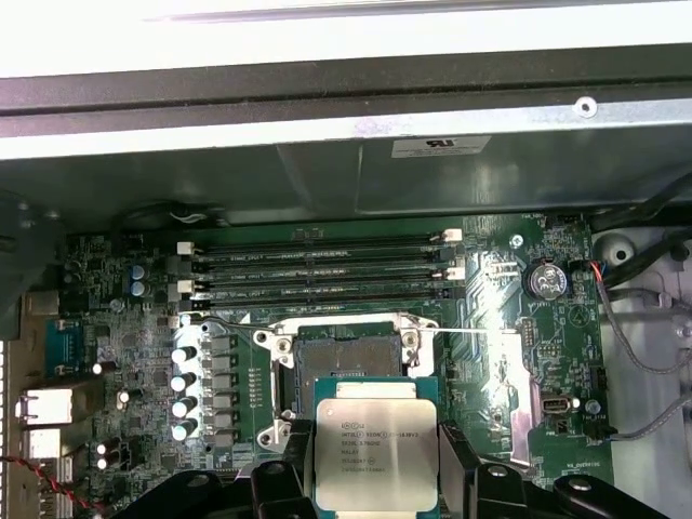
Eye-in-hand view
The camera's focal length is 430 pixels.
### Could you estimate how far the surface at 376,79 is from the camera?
0.095 meters

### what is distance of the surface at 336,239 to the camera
0.242 meters

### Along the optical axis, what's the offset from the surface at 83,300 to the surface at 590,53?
-0.143 meters

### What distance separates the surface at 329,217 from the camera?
0.241 meters

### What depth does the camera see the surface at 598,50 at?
0.094 meters

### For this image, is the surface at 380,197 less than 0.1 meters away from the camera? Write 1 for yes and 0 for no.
0

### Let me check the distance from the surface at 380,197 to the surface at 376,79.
0.111 meters

